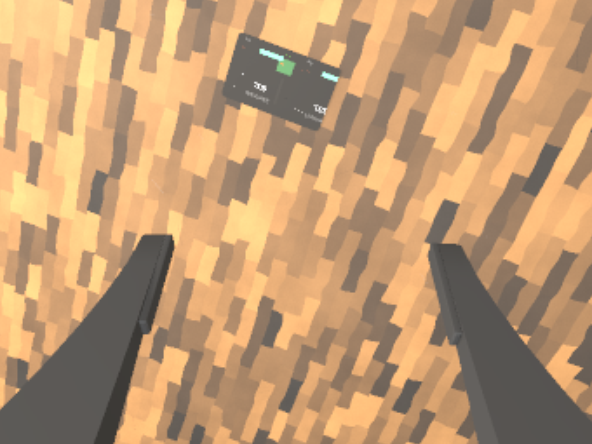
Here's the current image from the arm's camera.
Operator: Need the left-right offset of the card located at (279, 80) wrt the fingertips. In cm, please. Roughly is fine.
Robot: Left: 2cm.
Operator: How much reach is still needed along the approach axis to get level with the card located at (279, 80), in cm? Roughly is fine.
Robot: 25cm.
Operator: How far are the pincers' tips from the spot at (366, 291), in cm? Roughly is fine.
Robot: 32cm.
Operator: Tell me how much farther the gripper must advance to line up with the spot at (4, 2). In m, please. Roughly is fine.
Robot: 0.30m.
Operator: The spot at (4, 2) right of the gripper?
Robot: No.
